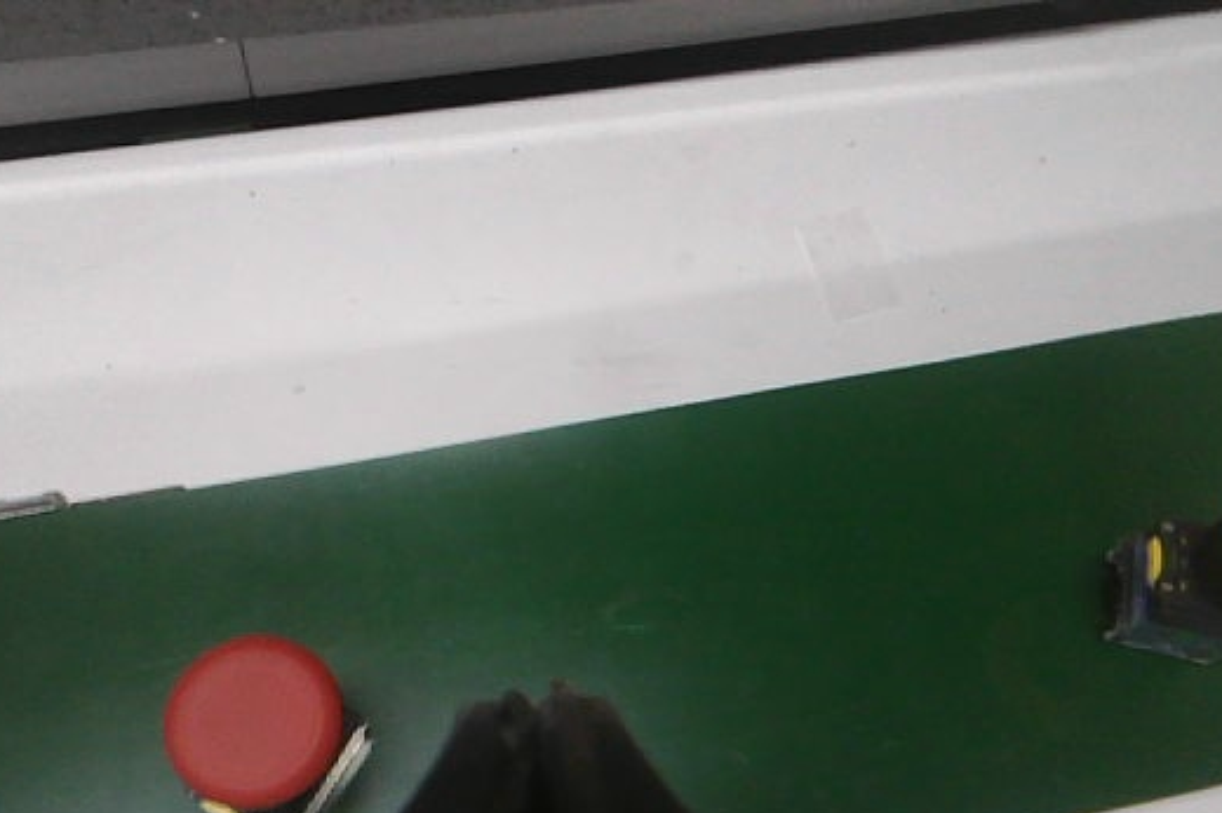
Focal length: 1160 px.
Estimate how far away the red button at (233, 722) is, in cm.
26.4
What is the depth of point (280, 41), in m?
0.432
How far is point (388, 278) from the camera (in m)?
0.454
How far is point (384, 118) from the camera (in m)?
0.481
